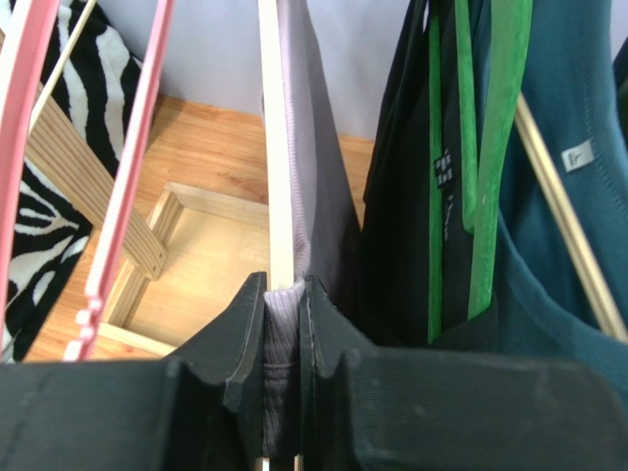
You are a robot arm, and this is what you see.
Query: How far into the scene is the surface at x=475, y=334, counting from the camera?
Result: ~14.8 cm.
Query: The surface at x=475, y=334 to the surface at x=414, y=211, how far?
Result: ~15.0 cm.
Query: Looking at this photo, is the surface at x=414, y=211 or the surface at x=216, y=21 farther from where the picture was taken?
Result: The surface at x=216, y=21.
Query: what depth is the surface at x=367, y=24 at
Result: ~51.9 cm.
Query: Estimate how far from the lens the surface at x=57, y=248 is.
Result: ~58.8 cm.
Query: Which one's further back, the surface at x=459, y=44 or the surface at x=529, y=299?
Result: The surface at x=529, y=299.
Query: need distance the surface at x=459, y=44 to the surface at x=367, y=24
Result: ~35.7 cm.
